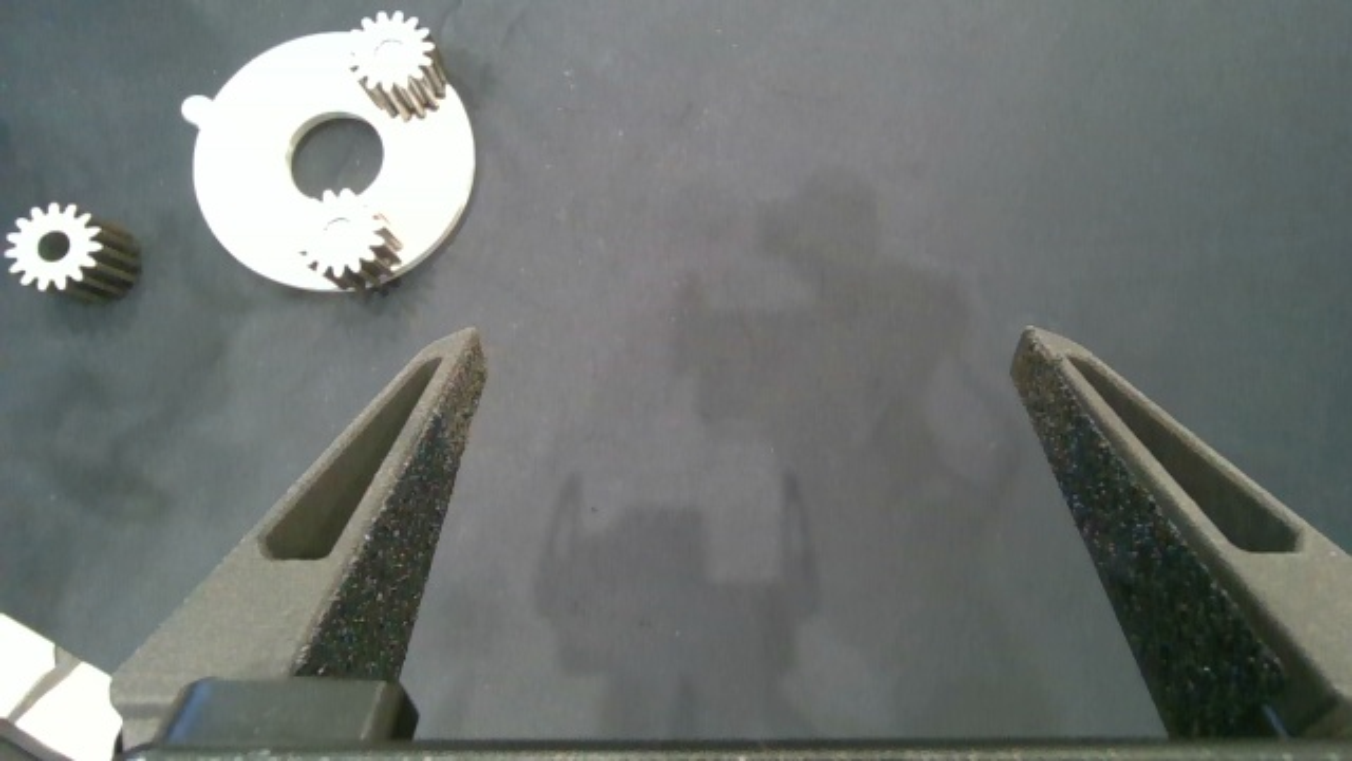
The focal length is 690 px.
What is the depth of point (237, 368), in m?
0.34
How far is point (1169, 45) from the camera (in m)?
0.38
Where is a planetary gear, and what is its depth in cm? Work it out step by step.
Pixel: (353, 246)
Edges: (313, 219), (392, 268)
Span in the image = √((392 - 313)² + (268 - 219)²) = 93 px
Actual span ≈ 4.2 cm
Depth = focal length · actual span / span in the image = 690 · 4.2 / 93 = 31.2 cm
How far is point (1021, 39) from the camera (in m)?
0.38
